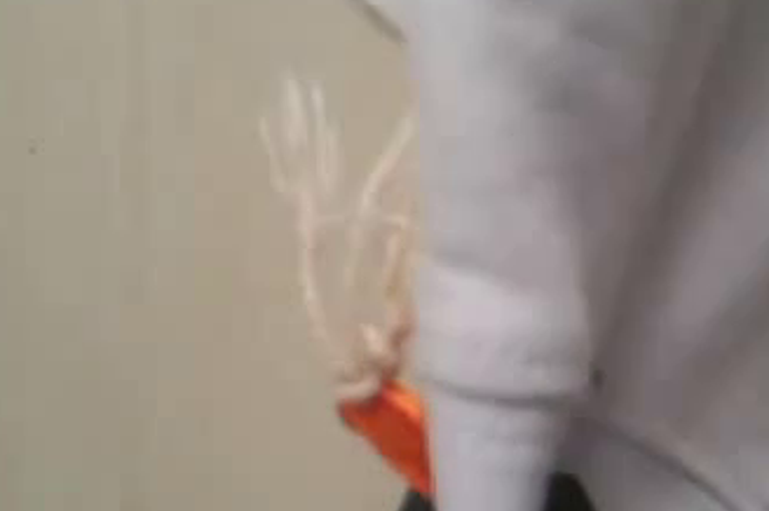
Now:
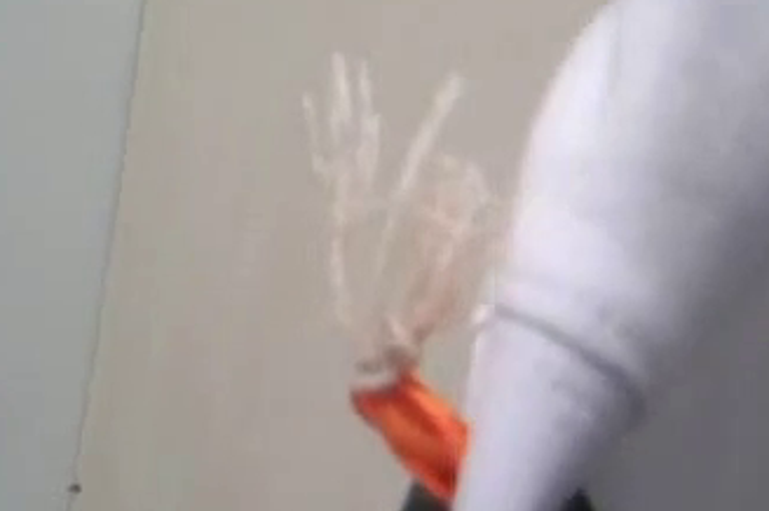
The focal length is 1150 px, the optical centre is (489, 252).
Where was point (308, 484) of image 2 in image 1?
out of view
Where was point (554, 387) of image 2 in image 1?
moved
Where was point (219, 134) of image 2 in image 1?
[87, 51]
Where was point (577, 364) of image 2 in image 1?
moved
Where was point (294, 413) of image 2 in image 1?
[261, 442]
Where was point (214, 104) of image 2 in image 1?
[72, 5]
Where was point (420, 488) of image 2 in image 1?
on the gripper
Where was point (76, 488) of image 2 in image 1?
out of view
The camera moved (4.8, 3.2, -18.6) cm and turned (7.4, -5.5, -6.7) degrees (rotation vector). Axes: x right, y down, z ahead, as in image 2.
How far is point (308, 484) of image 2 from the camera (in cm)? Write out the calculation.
Same point in image 1: out of view, so can't triangulate
Estimated depth ≈ 60.5 cm
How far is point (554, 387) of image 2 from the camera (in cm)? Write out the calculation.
Same point in image 1: it moved, so can't triangulate
Estimated depth ≈ 10.4 cm
